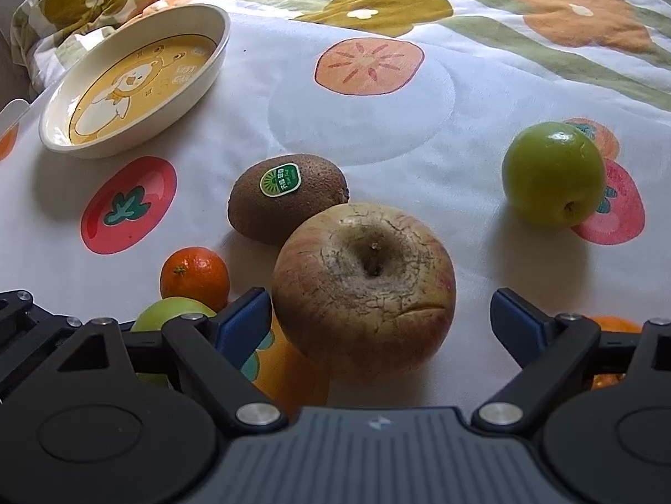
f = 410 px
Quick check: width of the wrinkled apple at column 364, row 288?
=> Probably around 2.4 inches.
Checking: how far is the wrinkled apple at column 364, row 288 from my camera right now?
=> Close to 4.9 inches.
